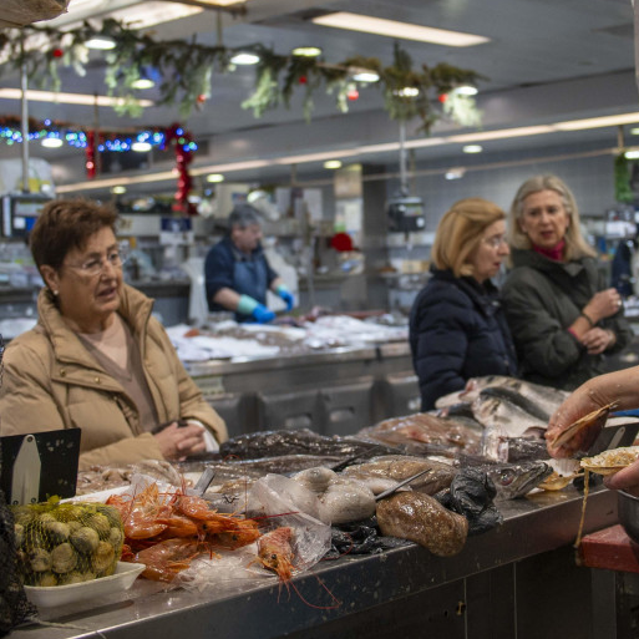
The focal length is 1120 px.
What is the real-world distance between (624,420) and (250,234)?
6.12 metres

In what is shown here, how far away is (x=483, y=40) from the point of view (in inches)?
404

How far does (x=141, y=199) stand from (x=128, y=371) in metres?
9.60

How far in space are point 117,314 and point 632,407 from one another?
1692mm

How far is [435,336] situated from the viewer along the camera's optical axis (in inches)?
173

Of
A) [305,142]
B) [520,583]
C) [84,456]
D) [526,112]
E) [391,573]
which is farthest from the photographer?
[305,142]

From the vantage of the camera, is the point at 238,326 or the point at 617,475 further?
the point at 238,326

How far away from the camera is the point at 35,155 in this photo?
19107 mm

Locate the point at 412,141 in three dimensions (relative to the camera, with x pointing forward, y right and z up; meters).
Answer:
(15.68, 1.30, 2.50)

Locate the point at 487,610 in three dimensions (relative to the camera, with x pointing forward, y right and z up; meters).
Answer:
(2.45, 0.35, -0.61)

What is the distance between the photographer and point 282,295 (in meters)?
9.36

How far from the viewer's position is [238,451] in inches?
117

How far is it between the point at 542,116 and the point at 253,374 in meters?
7.45

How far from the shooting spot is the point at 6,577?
1513mm

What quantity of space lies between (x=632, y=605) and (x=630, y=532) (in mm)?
494

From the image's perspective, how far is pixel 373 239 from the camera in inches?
682

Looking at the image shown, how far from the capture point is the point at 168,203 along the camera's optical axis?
13.2m

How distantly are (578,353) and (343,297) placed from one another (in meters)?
7.92

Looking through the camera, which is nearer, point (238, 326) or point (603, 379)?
point (603, 379)

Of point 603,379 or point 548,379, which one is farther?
point 548,379

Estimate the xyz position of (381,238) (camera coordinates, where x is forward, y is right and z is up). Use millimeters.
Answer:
(17579, 965, 1273)

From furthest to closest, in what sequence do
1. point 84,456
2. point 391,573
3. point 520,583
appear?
point 84,456 → point 520,583 → point 391,573

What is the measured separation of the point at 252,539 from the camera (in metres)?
2.02
